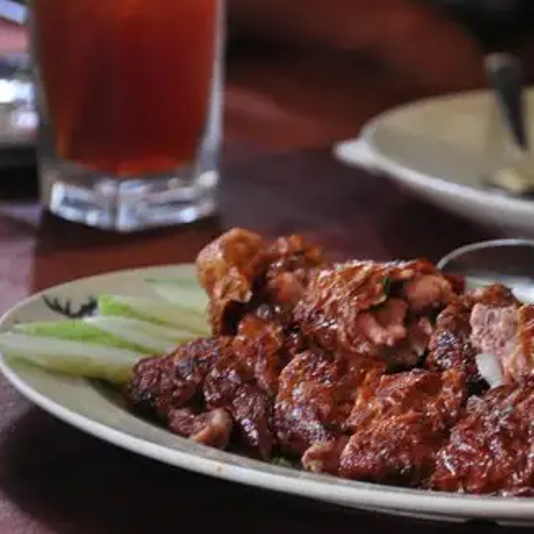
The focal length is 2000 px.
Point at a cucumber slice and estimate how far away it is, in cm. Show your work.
Pixel: (153, 312)
Edge pixels: (97, 300), (208, 325)
Size in pixels = sqrt((208 - 97)**2 + (325 - 300)**2) = 114 px
True size ~ 3.6 cm
Depth = focal length * true size / size in pixels = 2000 * 3.6 / 114 = 63.2 cm
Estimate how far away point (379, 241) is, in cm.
82.7
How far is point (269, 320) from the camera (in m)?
0.61
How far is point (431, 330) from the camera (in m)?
0.58
